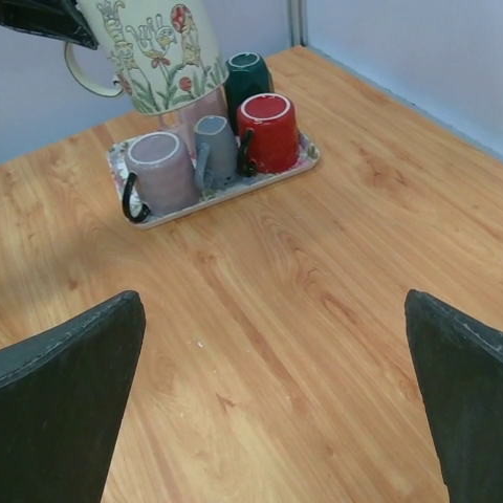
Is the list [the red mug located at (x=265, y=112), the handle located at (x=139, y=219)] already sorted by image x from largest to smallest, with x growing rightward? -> yes
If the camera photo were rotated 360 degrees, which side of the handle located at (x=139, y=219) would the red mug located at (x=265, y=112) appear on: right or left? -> right
